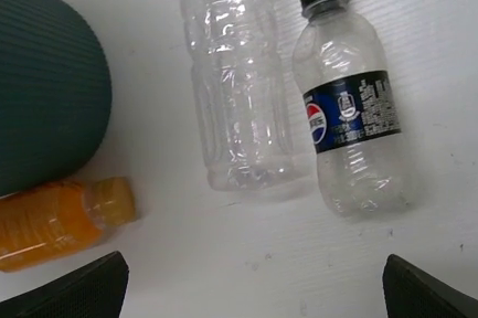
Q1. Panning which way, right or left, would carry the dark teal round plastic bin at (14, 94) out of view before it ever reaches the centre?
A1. right

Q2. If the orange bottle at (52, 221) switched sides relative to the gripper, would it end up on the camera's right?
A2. yes

